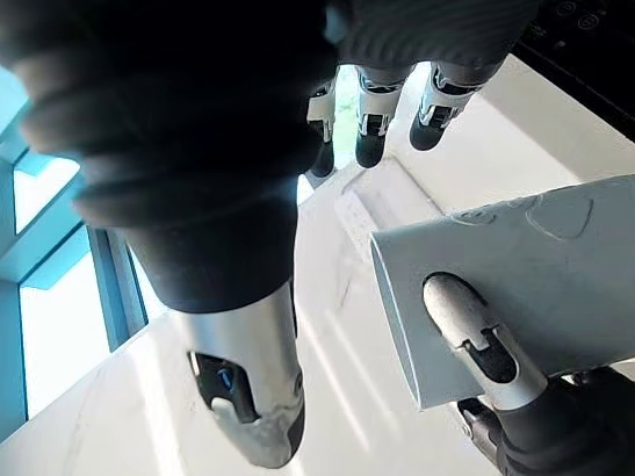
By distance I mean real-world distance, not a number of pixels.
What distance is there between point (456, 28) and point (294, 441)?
0.099 metres

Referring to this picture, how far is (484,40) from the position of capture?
0.269 ft

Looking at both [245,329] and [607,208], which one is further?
[607,208]

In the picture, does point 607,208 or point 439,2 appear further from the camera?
point 607,208

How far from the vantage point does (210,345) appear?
0.064 meters

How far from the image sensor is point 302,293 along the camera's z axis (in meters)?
0.798

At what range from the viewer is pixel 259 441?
0.075m

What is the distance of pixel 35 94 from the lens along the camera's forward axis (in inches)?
1.65

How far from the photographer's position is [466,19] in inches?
2.96

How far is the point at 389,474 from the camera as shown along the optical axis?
591 mm

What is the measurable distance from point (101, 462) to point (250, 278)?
0.942 m

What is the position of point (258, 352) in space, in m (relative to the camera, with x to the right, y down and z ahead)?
(-0.012, 0.023, 0.068)

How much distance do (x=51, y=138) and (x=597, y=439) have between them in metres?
0.158

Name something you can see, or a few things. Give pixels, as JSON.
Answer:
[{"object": "cup", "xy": [529, 279]}]

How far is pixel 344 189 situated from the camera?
873mm

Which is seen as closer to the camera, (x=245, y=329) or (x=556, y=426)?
(x=245, y=329)

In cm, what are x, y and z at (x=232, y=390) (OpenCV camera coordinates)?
(-1.7, 3.1, 6.8)

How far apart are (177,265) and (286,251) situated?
19mm
